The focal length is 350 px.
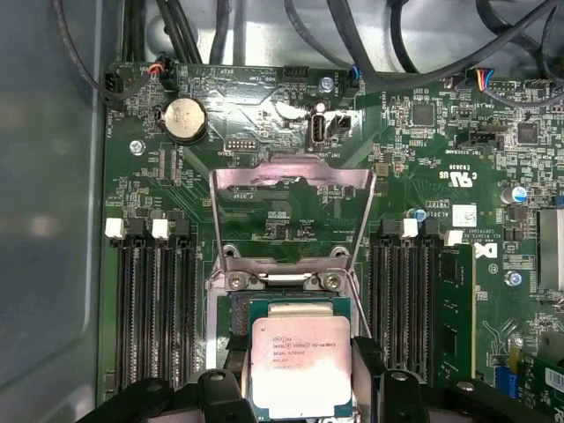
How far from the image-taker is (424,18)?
20.0 centimetres

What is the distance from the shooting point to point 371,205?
0.180 metres

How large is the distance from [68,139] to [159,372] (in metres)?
0.115

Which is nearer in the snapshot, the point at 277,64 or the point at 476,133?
the point at 476,133

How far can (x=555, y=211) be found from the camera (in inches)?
6.91

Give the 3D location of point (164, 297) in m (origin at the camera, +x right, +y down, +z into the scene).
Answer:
(-0.057, 0.040, 0.171)

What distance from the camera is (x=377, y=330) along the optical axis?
0.177 meters

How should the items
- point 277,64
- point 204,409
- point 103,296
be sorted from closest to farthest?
point 204,409 → point 103,296 → point 277,64

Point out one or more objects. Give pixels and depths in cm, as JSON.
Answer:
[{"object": "metal load plate", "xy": [291, 189], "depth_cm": 17.9}, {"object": "cpu", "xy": [299, 365], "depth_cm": 15.1}]

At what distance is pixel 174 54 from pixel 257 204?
9.6cm

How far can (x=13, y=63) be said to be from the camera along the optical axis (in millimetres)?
113

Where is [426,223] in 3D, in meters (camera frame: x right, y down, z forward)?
(0.069, 0.003, 0.165)

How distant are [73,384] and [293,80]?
0.177 meters

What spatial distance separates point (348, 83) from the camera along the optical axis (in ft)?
0.556

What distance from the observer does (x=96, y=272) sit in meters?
0.169

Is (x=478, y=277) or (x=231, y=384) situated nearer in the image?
(x=231, y=384)

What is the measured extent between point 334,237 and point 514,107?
0.121 m

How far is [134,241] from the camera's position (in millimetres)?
162
